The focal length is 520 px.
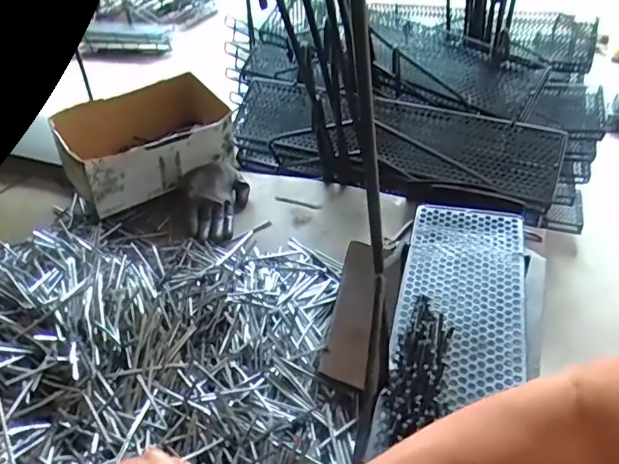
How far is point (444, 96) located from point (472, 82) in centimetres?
8.5

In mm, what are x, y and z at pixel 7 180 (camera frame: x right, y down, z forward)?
(-587, -101, 1007)

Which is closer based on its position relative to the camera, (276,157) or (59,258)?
(59,258)

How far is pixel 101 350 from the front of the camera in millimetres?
592

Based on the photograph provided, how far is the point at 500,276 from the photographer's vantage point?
642 mm

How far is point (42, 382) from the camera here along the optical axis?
0.577 m

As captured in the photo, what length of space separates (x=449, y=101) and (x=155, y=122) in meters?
0.583

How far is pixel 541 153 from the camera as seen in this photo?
3.034ft

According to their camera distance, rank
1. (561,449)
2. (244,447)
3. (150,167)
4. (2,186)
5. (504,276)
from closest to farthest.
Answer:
(561,449) → (244,447) → (504,276) → (150,167) → (2,186)

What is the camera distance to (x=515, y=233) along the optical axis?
0.699m

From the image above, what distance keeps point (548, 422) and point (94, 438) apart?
43.5cm

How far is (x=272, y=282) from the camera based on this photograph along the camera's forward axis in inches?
29.98

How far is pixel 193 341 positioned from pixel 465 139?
24.34 inches

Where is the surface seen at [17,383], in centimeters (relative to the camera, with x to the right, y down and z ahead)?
(-32.4, 16.8, 57.5)

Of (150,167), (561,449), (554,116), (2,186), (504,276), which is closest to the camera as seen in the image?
(561,449)

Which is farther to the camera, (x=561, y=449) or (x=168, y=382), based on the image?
(x=168, y=382)

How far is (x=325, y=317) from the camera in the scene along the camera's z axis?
69.3 centimetres

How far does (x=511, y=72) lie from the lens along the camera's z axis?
114.9 centimetres

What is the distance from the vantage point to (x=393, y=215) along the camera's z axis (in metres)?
0.859

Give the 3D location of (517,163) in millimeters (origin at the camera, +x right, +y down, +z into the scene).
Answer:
(374, -124, 931)

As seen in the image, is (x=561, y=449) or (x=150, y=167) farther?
(x=150, y=167)

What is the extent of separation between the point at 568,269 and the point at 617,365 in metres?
1.321

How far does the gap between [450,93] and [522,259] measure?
1.586ft
